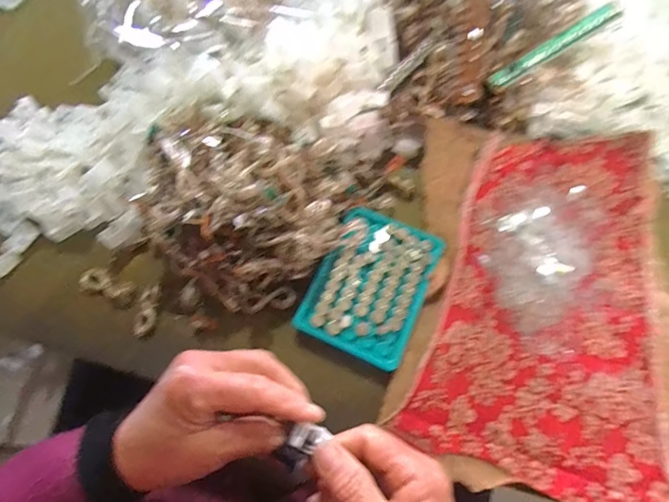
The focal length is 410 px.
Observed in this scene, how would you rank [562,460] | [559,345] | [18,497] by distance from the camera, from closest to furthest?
[18,497], [562,460], [559,345]

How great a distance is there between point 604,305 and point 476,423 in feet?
0.522

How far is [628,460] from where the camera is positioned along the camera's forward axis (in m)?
0.325

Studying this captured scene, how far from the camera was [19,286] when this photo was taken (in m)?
0.389

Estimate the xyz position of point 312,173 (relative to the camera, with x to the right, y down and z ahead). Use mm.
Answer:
(-20, -69, 361)

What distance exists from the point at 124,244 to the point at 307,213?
18.6 cm

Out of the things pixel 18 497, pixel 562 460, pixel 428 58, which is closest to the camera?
pixel 18 497

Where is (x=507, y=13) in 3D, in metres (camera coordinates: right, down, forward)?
(0.167, -0.230, 0.404)

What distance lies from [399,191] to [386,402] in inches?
8.24

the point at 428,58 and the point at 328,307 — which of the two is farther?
the point at 428,58

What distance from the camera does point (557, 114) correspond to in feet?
1.480

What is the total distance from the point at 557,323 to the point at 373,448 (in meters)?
0.209

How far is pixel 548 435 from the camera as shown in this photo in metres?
0.332

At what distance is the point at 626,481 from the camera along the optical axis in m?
0.319

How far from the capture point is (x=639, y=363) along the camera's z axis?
350 mm

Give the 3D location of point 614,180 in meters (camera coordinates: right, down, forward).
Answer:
(0.279, -0.071, 0.421)

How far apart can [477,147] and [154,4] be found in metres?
0.384

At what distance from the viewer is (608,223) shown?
40.8 cm

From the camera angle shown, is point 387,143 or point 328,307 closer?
point 328,307

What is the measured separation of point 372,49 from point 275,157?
157mm

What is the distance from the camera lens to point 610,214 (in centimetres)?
41.3

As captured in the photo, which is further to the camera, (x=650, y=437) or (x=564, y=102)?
(x=564, y=102)

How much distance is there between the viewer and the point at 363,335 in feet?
1.164
